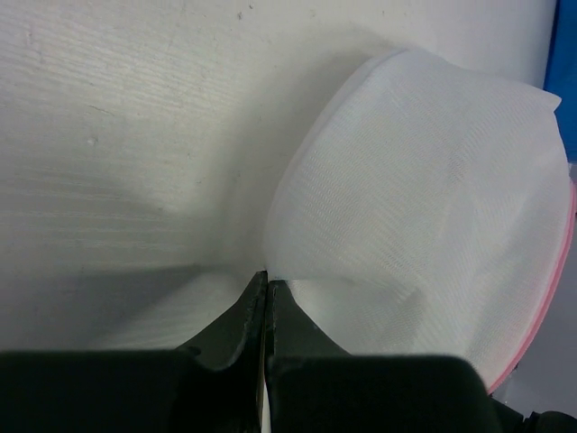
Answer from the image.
1. Range to the point at <316, 349>?
7.4 cm
2. Range to the point at <341, 117>?
14.3 cm
3. Range to the point at <398, 245>?
14.5 cm
4. Range to the point at <309, 288>?
14.4 cm
5. Range to the point at <251, 125>?
15.1 cm
